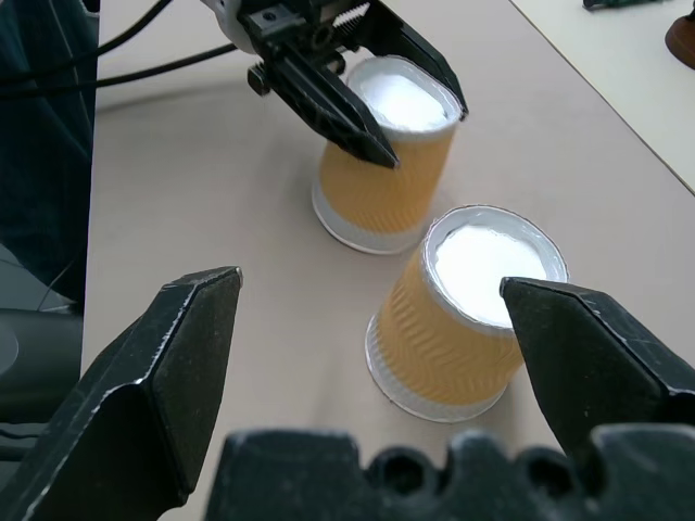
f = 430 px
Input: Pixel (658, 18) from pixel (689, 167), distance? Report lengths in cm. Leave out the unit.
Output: 24.2
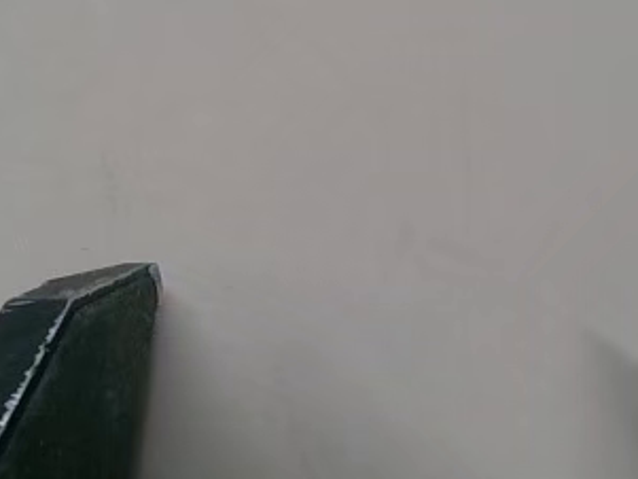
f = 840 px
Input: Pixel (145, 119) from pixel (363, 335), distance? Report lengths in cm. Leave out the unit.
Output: 4.7
